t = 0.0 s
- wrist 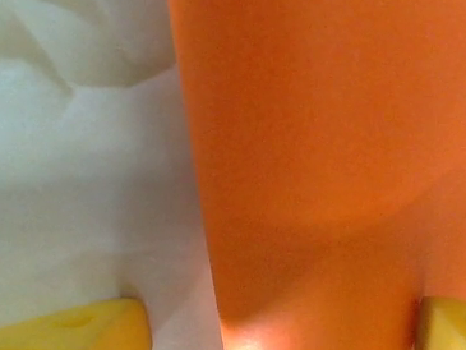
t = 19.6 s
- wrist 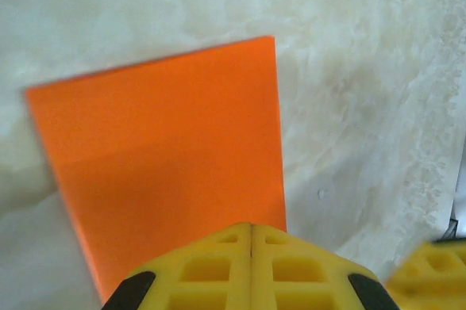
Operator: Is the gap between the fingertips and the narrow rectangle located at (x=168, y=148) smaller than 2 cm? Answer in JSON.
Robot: {"answer": false}
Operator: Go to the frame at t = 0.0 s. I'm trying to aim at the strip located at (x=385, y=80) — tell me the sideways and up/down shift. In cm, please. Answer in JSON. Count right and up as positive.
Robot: {"right_cm": 1.7, "up_cm": 4.4}
